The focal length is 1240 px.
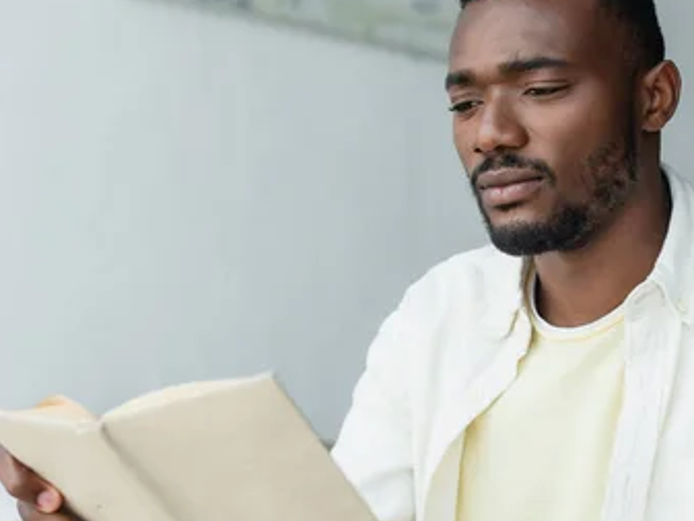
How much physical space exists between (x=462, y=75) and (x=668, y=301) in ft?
0.97

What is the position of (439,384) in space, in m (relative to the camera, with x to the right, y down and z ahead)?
(0.10, 0.13, 1.30)

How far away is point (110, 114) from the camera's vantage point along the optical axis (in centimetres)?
194

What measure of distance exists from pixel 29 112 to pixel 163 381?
467 mm

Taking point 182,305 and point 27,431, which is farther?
point 182,305

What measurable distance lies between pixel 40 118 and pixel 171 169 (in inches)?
8.9

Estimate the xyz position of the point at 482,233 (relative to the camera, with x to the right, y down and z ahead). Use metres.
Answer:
(0.26, -0.05, 2.39)

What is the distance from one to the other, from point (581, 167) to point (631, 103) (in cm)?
9

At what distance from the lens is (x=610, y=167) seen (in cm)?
121

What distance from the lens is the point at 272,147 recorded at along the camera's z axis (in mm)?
2103

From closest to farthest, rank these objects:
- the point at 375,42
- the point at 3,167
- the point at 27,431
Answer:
the point at 27,431 → the point at 3,167 → the point at 375,42

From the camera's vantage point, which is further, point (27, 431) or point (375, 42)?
point (375, 42)

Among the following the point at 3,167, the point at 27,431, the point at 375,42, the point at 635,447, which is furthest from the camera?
the point at 375,42

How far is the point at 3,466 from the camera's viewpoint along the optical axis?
34.4 inches

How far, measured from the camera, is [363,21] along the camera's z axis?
85.9 inches

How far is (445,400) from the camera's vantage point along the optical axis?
50.0 inches

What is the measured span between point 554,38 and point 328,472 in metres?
0.62

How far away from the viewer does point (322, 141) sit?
2165mm

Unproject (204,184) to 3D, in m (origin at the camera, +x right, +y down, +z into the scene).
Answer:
(-0.23, -0.12, 2.03)

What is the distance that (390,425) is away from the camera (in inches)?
52.3

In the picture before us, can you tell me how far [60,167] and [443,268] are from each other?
745 mm

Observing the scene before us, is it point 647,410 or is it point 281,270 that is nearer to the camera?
point 647,410

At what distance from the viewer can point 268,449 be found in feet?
2.27
